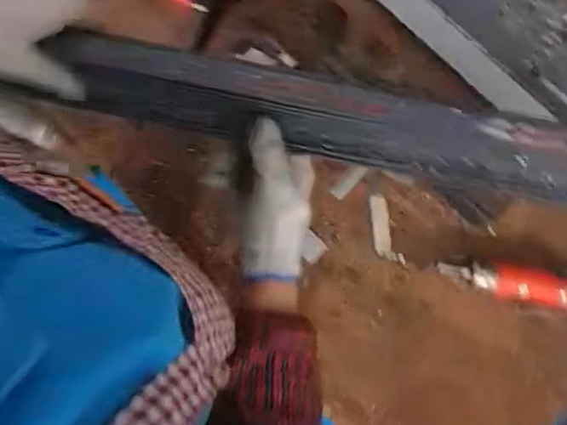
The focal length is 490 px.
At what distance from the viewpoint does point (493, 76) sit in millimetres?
464

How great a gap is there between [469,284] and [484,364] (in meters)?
0.103

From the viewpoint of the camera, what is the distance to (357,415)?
560 mm

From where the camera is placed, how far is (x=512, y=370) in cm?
59.8

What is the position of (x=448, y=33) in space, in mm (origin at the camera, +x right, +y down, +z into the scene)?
(157, -171, 467)

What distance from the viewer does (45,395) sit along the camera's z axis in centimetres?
18.8

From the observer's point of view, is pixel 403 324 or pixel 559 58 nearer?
pixel 559 58

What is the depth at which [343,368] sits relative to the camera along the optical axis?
0.586m

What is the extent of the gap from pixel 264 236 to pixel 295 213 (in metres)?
0.033

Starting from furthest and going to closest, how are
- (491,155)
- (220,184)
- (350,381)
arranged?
(220,184)
(350,381)
(491,155)

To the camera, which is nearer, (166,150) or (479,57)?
(479,57)

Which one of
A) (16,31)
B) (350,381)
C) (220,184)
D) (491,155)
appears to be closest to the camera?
(16,31)

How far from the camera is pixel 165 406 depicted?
0.226 metres

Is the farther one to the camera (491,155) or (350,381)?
(350,381)

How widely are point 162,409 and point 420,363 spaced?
454 millimetres

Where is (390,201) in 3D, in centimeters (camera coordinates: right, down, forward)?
(14.2, -1.4, 65.0)

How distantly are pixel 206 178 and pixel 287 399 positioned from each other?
0.339 metres

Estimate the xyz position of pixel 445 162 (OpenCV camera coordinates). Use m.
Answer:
(0.148, -0.045, 0.445)

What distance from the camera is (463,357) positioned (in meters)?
0.611

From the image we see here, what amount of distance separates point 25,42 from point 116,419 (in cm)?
31.3

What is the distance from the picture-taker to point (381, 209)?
62.3 centimetres

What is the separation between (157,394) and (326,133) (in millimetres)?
287

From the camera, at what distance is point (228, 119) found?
45.0cm
